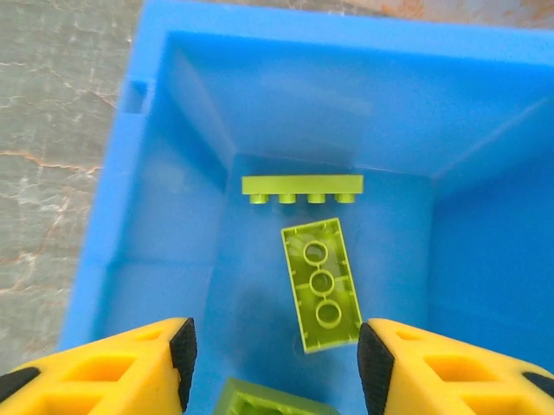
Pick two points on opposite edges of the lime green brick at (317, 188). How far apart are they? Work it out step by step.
Real span ~ 6.7 cm
Opposite edges: (242, 190), (363, 188)
Apparent span = sqrt((363 - 242)**2 + (190 - 188)**2) = 121 px
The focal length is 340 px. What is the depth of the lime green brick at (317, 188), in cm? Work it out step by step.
Distance = focal length * real span / apparent span = 340 * 6.7 / 121 = 18.8 cm
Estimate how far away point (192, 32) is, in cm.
11.1
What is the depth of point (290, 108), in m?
0.15
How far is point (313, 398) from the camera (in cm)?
18.7
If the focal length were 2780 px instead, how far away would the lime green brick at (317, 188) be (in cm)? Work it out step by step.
Distance = focal length * real span / apparent span = 2780 * 6.7 / 121 = 153.9 cm
